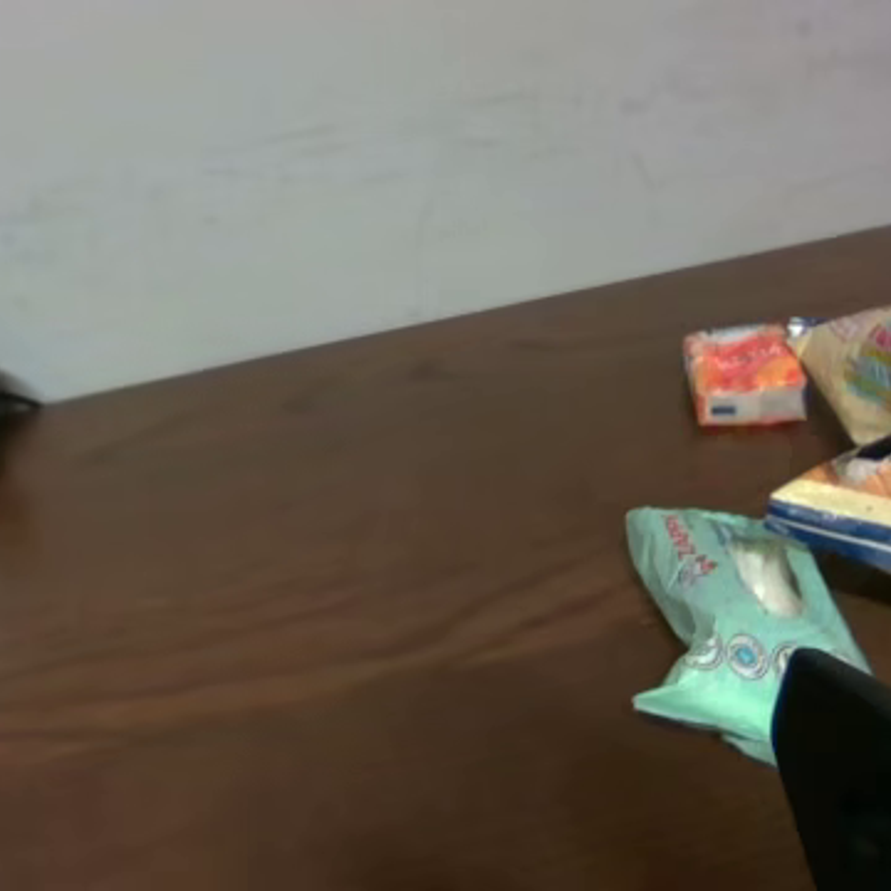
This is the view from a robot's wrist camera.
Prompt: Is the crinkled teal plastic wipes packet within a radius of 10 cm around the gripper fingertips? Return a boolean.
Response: false

